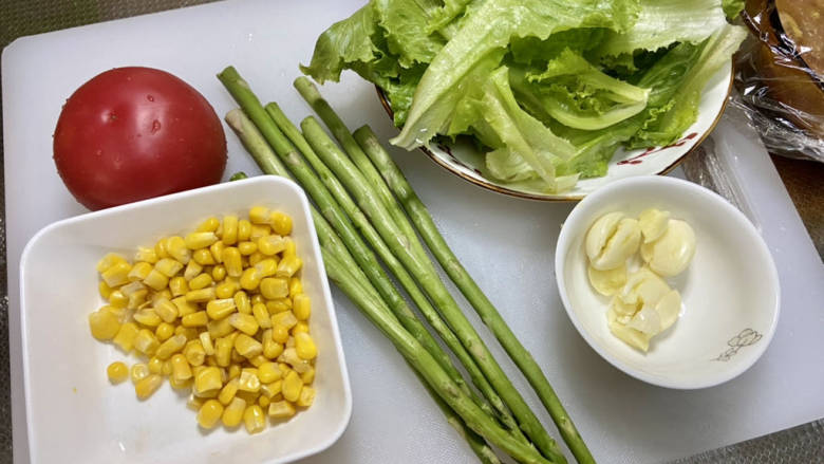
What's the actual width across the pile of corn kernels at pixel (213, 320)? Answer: 10.5cm
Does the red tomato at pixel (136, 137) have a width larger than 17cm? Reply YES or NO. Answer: NO
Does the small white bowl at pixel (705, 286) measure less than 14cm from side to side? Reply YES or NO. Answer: YES
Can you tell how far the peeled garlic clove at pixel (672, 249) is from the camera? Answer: 46.0cm
